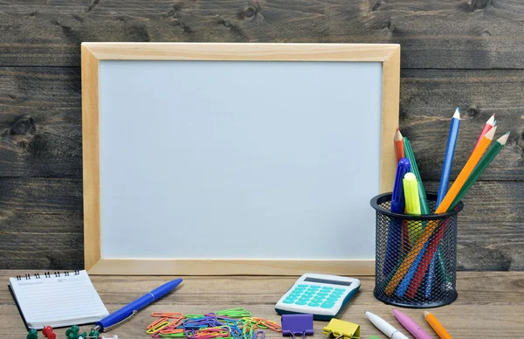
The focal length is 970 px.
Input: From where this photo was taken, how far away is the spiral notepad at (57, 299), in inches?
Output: Close to 33.5in.
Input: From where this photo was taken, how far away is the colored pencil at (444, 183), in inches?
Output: Close to 34.8in.
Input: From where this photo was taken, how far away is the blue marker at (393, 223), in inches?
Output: Close to 33.8in.
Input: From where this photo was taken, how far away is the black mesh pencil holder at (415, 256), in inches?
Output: Close to 33.5in.
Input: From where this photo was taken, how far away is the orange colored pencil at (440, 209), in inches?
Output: Close to 33.7in.
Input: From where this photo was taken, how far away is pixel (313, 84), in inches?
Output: Close to 36.1in.
